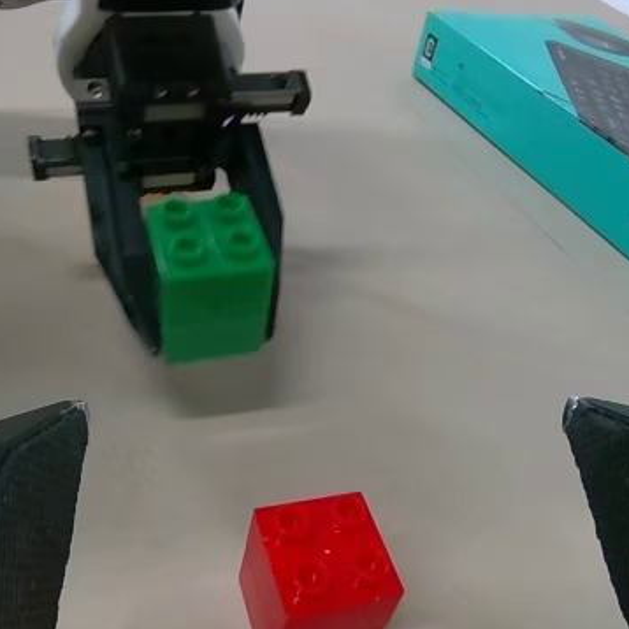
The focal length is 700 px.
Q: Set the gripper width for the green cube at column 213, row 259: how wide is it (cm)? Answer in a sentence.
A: In reality, the green cube at column 213, row 259 is 3.2 cm wide.
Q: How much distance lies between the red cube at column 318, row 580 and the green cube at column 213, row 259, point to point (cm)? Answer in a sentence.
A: The Euclidean distance from the red cube at column 318, row 580 to the green cube at column 213, row 259 measures 8.8 cm.
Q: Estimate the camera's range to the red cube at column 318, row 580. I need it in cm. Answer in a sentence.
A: The distance from the camera to the red cube at column 318, row 580 is 15.7 cm.
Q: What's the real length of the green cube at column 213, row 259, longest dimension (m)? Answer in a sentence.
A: The longest side of the green cube at column 213, row 259 is approximately 0.046 m.
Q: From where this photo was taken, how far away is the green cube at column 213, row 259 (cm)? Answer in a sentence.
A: Relative to the camera, the green cube at column 213, row 259 sits at a depth of 19.2 cm.
